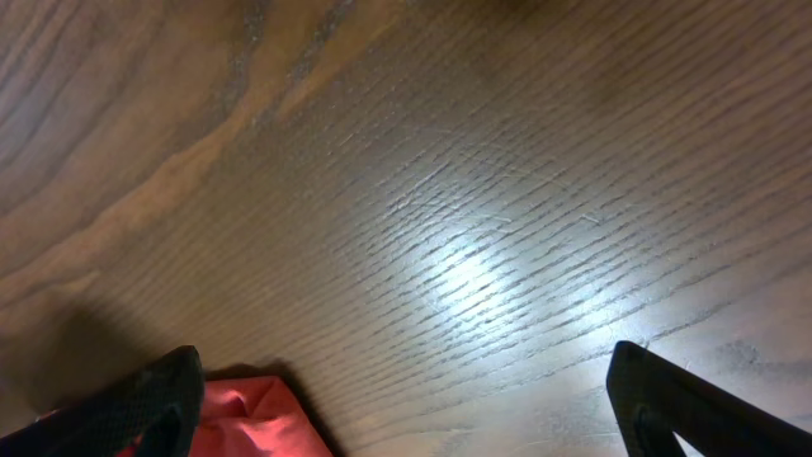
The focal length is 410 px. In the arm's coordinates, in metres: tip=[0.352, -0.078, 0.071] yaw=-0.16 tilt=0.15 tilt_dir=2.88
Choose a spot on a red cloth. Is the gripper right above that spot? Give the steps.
Red cloth: pixel (255, 424)
Where the gripper would land: (434, 232)
Error right in the picture ≈ -0.090 m
Error up in the picture ≈ -0.114 m
Picture right, in the arm's axes = (cos(yaw), sin(yaw)) = (cos(-0.16), sin(-0.16)) = (0.987, -0.159)
Picture up, in the arm's axes = (-sin(yaw), cos(yaw)) = (0.159, 0.987)
Move = error right × picture right + error up × picture up = -0.090 × (0.987, -0.159) + (-0.114) × (0.159, 0.987) = (-0.107, -0.098) m
Goal = tip + move = (0.352, -0.078) + (-0.107, -0.098) = (0.245, -0.176) m
Distance to move = √((-0.107)² + (-0.098)²) = 0.145 m
Lined up (within 0.02 m)? 0.145 ≥ 0.02, so no
